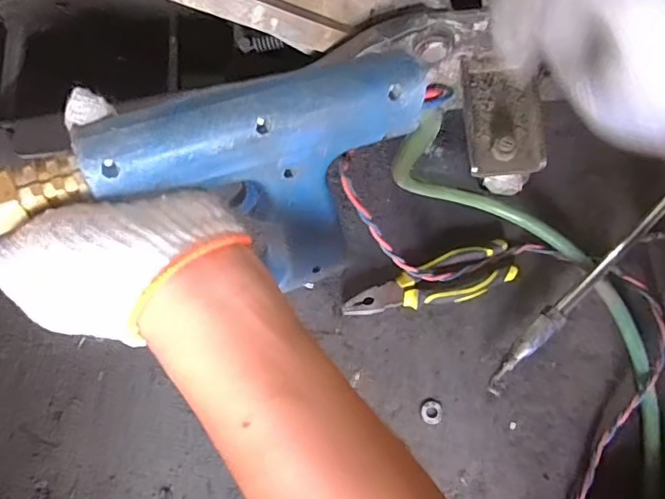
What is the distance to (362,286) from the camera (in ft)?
2.032

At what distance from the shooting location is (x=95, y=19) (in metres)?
0.708

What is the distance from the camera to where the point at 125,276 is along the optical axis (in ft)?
0.747

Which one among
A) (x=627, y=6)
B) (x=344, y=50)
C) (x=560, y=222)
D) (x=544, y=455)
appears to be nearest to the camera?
(x=627, y=6)

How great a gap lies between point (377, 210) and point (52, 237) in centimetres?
45.4

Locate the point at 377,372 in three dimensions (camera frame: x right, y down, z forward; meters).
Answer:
(0.050, 0.137, 0.600)

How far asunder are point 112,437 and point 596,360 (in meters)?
0.537

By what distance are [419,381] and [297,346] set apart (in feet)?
1.218

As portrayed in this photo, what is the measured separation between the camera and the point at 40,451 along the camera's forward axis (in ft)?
1.955

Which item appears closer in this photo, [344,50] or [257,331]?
[257,331]

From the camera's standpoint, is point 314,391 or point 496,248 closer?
point 314,391

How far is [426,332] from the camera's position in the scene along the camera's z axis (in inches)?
24.11

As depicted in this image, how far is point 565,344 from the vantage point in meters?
0.596

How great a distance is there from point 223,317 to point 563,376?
1.552ft

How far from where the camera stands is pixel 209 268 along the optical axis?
0.783ft

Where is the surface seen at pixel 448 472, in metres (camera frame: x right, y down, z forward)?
(0.124, 0.237, 0.574)

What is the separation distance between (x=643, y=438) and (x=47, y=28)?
2.787 feet

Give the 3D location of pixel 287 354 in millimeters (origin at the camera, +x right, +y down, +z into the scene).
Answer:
(-21, 48, 250)

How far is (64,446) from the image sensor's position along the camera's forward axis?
1.957 feet

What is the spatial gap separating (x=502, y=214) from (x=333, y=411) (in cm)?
42.7

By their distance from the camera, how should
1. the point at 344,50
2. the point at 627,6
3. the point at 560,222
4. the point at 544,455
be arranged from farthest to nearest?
the point at 560,222, the point at 544,455, the point at 344,50, the point at 627,6

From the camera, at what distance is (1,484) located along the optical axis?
58.3cm

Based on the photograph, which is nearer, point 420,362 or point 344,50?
point 344,50
